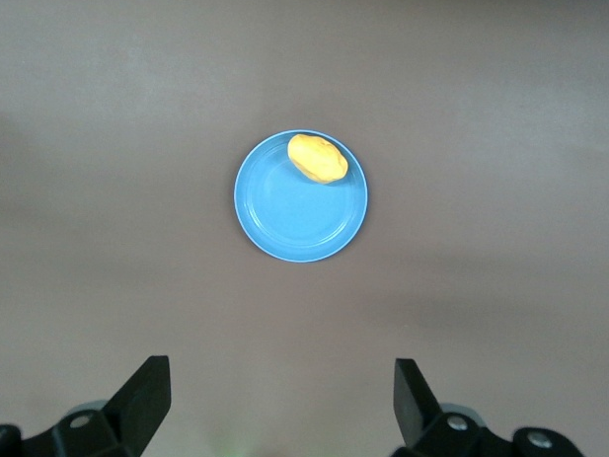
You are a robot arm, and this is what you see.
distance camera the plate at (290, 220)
23.6 in
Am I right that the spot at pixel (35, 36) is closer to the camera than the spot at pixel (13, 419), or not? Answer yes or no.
yes
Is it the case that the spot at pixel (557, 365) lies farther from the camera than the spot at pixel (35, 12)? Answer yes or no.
yes
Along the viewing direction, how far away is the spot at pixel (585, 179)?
22.7 in
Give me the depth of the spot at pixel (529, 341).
24.8 in
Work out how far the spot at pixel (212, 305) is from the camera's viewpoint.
24.9 in
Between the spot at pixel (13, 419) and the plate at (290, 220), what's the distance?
24.1 in
